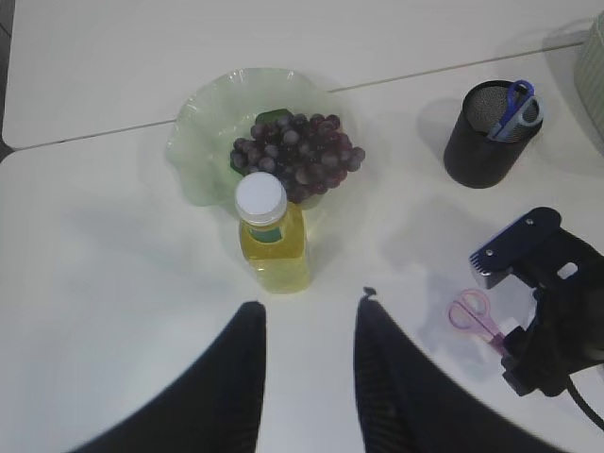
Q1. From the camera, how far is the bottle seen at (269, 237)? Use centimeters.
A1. About 40.2 cm

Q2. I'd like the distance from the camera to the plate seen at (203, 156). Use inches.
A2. About 23.7 in

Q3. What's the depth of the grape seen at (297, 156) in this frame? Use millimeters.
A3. About 541 mm

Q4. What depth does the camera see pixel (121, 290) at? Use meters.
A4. About 0.558 m

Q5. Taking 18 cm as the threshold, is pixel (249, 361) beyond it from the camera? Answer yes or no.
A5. No

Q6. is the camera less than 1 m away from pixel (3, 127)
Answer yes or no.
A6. Yes

